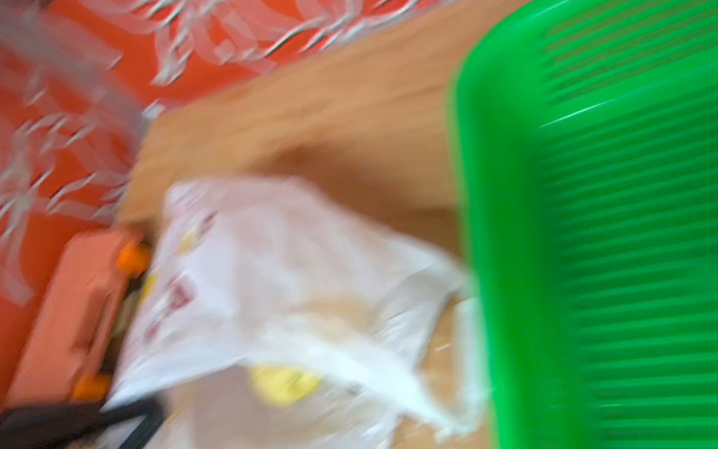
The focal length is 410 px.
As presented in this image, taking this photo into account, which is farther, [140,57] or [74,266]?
[140,57]

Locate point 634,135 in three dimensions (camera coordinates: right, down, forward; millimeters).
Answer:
(211, -62, 348)

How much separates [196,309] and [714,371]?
32.2 cm

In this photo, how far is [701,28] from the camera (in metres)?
0.332

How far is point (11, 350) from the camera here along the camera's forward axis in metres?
0.602

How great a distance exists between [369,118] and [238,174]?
20.8 cm

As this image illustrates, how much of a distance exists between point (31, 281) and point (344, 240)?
657mm

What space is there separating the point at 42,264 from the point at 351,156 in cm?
59.1

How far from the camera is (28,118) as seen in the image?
0.668m

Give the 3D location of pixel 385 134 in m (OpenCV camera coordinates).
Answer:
(0.026, -0.093, 0.476)

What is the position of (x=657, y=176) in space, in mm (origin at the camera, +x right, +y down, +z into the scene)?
(216, -30, 328)

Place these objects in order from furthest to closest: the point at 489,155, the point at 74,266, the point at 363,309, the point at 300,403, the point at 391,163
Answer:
1. the point at 74,266
2. the point at 391,163
3. the point at 300,403
4. the point at 489,155
5. the point at 363,309

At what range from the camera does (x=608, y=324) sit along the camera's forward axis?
300mm

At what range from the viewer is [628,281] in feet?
1.005

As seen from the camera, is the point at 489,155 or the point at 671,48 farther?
the point at 671,48

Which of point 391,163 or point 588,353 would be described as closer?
point 588,353

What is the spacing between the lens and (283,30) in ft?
2.059

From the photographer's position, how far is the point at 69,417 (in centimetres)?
19.2

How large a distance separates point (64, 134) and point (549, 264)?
81.5 centimetres

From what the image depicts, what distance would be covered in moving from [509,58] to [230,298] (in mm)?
270

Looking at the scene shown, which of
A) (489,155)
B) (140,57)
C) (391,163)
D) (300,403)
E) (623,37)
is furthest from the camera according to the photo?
(140,57)

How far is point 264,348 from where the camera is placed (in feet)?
0.804

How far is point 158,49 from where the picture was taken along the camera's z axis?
2.266 feet
